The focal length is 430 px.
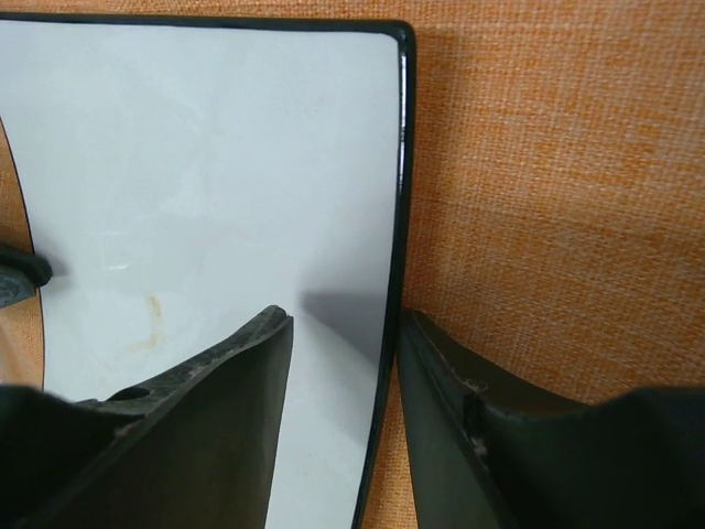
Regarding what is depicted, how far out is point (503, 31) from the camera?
0.358 feet

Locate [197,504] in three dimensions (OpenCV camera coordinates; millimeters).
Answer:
(-24, 38, 67)

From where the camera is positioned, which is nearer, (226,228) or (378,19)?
(378,19)

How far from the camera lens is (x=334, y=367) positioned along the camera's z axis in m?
0.169

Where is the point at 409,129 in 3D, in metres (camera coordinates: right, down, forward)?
(0.018, -0.039, 0.128)

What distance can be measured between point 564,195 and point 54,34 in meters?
0.222

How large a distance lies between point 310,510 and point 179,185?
0.160 meters

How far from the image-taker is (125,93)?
18.3 centimetres

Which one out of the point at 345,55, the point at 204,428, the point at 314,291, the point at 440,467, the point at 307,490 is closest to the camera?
the point at 204,428

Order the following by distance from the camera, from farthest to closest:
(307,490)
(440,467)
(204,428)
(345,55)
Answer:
(307,490) > (345,55) > (440,467) > (204,428)

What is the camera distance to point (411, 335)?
118 millimetres

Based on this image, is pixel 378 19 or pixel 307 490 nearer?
pixel 378 19

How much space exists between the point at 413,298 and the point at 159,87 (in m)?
0.130

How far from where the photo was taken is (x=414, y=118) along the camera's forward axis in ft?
0.415

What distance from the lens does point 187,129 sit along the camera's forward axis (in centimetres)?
17.1

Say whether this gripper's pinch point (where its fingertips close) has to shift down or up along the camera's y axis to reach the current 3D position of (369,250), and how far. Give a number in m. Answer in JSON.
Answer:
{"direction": "up", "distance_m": 0.022}

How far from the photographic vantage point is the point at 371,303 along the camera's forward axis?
15.2 centimetres

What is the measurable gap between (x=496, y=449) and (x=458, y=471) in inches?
0.78

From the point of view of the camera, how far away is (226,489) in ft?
0.244

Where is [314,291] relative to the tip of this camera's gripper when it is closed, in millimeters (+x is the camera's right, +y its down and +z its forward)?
(-11, -7, 14)

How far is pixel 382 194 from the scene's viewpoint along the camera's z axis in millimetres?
139

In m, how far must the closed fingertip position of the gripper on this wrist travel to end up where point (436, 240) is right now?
0.041

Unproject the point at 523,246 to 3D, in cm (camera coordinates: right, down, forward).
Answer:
(4.9, -0.4, 12.2)

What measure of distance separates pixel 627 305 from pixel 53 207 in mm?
268

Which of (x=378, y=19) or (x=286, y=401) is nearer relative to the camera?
(x=378, y=19)

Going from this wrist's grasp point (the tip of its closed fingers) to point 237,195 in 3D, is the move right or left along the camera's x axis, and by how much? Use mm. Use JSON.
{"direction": "left", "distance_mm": 41}

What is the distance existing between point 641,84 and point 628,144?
1.4 centimetres
